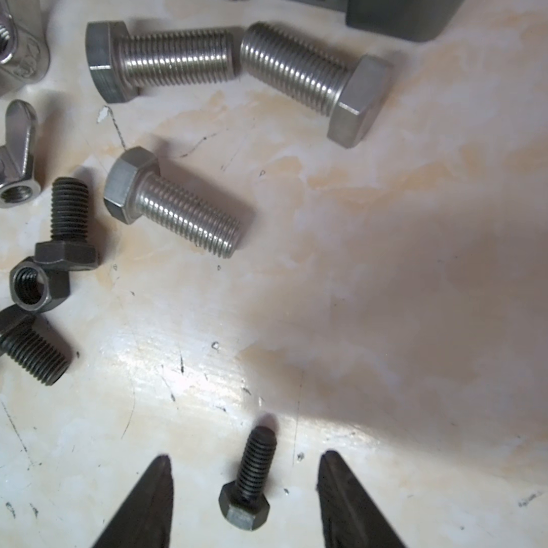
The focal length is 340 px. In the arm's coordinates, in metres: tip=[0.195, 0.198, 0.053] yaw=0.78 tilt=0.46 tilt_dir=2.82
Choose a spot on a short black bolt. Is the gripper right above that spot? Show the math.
Short black bolt: pixel (247, 482)
Going straight down, the gripper lands at: (275, 410)
Gap right in the picture ≈ -0.009 m
Gap up in the picture ≈ -0.025 m
Picture right, in the arm's axes = (cos(yaw), sin(yaw)) = (cos(0.78), sin(0.78)) = (0.711, 0.703)
Picture up, in the arm's axes = (-sin(yaw), cos(yaw)) = (-0.703, 0.711)
Move = gap right × picture right + gap up × picture up = -0.009 × (0.711, 0.703) + (-0.025) × (-0.703, 0.711) = (0.011, -0.024) m
New position = tip + move = (0.195, 0.198) + (0.011, -0.024) = (0.206, 0.174) m
Distance to move = √(0.011² + (-0.024)²) = 0.026 m
Lined up (within 0.02 m)? 0.026 ≥ 0.02, so no
